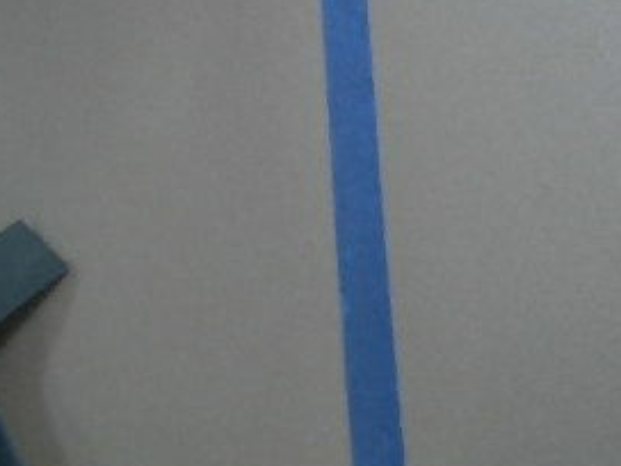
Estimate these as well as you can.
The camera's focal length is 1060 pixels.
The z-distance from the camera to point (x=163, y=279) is 0.22 m.
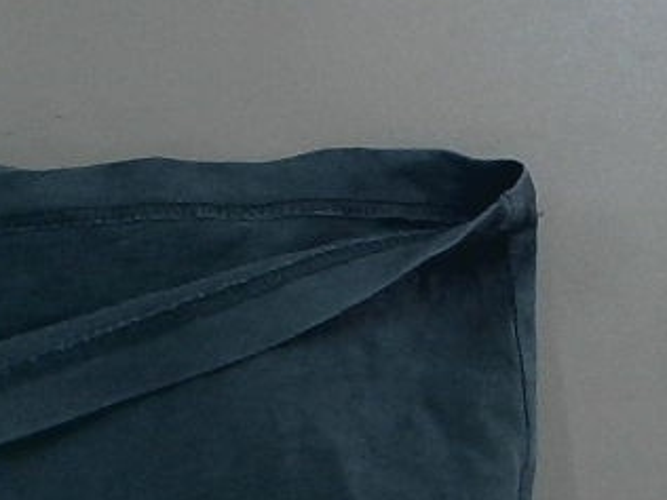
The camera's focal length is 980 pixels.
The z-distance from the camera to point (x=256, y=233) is 0.31 m.
